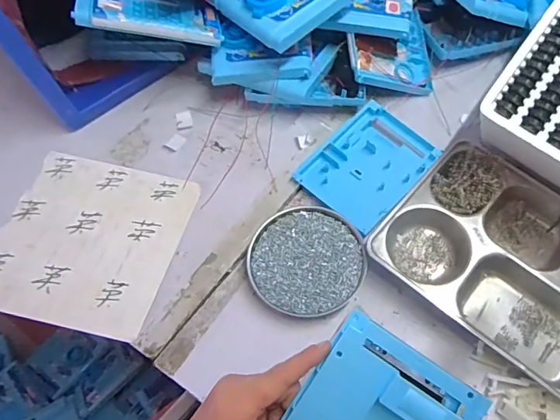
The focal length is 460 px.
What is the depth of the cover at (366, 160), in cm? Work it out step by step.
Endpoints: (400, 120), (326, 207)
Real span ≈ 14.8 cm
Span in pixels = √((400 − 326)² + (207 − 120)²) = 114 px
Depth = focal length × real span / span in pixels = 460 × 14.8 / 114 = 59.7 cm
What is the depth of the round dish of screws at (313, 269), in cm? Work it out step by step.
Endpoints: (245, 262), (366, 262)
Real span ≈ 14.4 cm
Span in pixels = 366 − 245 = 121 px
Depth = focal length × real span / span in pixels = 460 × 14.4 / 121 = 54.7 cm
